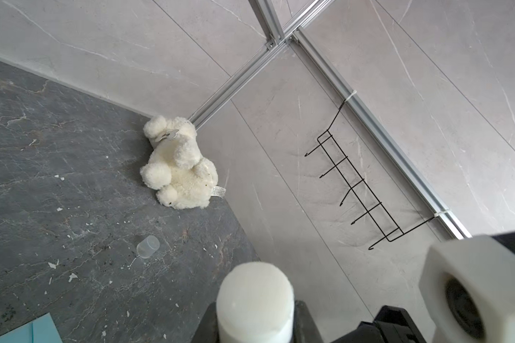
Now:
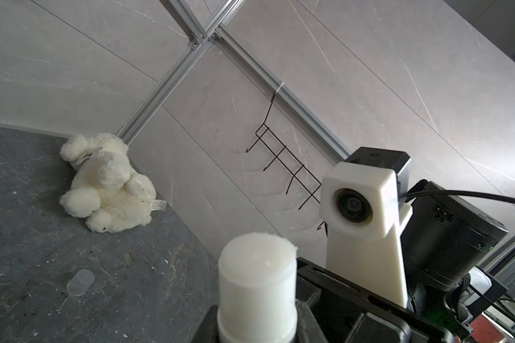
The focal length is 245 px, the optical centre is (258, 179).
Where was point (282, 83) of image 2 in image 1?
[353, 92]
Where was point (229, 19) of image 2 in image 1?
[309, 22]
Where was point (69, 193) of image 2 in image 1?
[148, 166]
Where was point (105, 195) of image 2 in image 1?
[176, 173]
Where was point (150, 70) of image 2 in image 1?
[226, 65]
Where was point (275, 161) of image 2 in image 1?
[333, 170]
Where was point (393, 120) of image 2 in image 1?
[477, 147]
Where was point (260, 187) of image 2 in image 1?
[313, 193]
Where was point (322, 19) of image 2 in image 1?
[409, 29]
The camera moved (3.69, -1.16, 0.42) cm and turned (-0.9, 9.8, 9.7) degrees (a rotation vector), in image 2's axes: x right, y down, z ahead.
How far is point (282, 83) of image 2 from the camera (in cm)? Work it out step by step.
Match in image 1: (353, 92)
Lens distortion: small, but non-square pixels can throw off triangulation
Depth ≈ 71.5 cm
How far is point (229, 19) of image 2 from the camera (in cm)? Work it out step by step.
Match in image 1: (309, 22)
Lens distortion: small, but non-square pixels can throw off triangulation
Depth ≈ 76.4 cm
